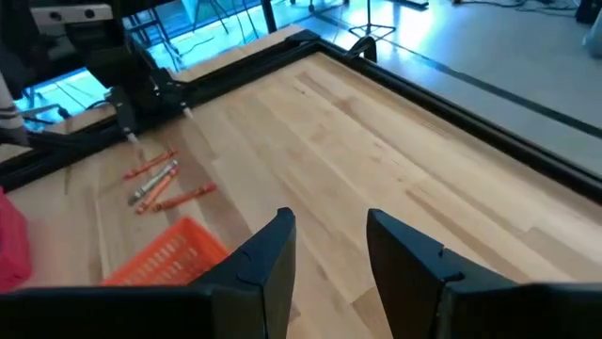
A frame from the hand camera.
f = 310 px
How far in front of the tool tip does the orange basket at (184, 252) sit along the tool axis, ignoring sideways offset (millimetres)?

188 millimetres

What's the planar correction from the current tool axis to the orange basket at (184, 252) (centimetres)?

left: 14.7 centimetres and down: 15.0 centimetres

